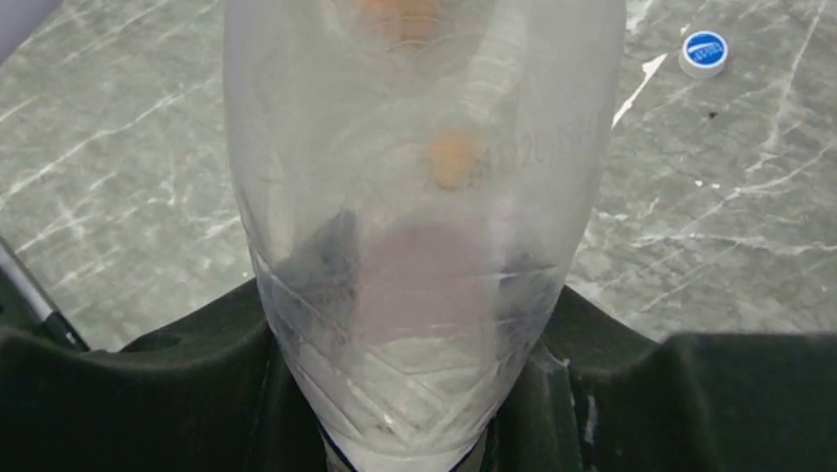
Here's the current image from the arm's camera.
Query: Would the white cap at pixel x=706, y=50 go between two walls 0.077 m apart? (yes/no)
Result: yes
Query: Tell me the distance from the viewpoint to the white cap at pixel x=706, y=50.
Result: roughly 16.6 in
